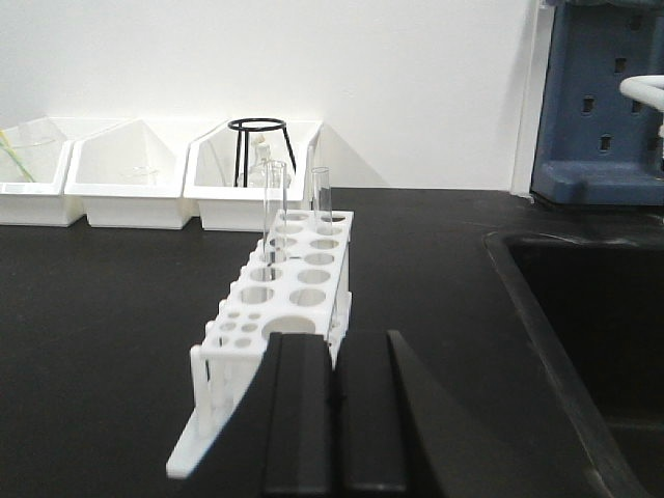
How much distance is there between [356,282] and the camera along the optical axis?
0.558 meters

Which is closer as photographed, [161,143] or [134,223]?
[134,223]

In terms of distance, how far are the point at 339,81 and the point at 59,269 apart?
48.2cm

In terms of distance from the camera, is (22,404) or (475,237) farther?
(475,237)

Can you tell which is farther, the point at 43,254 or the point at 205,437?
the point at 43,254

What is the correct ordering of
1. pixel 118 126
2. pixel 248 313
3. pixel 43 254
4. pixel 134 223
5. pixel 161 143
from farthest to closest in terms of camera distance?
pixel 161 143 → pixel 118 126 → pixel 134 223 → pixel 43 254 → pixel 248 313

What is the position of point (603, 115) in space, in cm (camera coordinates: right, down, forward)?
(40.5, -17.4, 77.0)

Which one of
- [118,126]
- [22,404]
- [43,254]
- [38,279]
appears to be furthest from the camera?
[118,126]

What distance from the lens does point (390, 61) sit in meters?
0.795

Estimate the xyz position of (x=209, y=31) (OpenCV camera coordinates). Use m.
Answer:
(-0.188, -0.312, 0.801)

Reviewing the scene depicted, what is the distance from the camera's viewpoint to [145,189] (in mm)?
664

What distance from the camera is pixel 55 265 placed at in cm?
59.8

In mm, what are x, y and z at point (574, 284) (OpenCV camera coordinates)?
(313, 68, 665)

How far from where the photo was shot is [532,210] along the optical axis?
0.756m

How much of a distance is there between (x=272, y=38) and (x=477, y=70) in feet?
1.046

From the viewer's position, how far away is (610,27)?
2.361 ft

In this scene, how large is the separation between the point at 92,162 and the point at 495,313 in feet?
1.828

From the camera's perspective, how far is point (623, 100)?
0.759 meters

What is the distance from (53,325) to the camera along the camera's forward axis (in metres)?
0.480

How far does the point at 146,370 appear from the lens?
416mm

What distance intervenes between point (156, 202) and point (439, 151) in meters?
0.447

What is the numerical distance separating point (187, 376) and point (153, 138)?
0.553 metres

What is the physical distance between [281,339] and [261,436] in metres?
0.032
